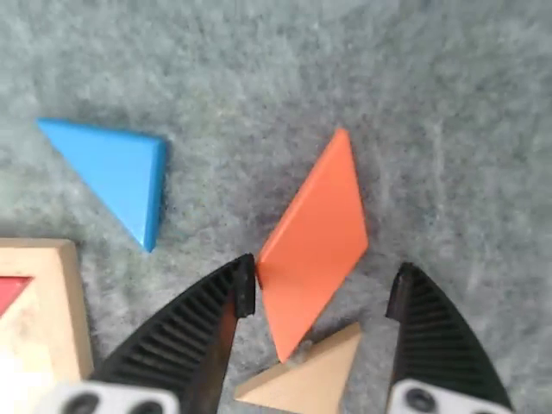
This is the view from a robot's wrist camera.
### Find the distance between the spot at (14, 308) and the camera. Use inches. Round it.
roughly 5 inches

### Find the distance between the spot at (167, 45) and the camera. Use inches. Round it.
roughly 4 inches

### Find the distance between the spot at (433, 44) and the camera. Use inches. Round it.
roughly 4 inches

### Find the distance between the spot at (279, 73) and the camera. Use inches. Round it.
roughly 4 inches

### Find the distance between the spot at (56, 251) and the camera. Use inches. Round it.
roughly 5 inches

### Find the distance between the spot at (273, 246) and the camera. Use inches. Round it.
roughly 4 inches

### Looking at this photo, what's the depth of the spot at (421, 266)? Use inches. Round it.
roughly 5 inches

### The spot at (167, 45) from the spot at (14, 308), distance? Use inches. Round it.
roughly 4 inches

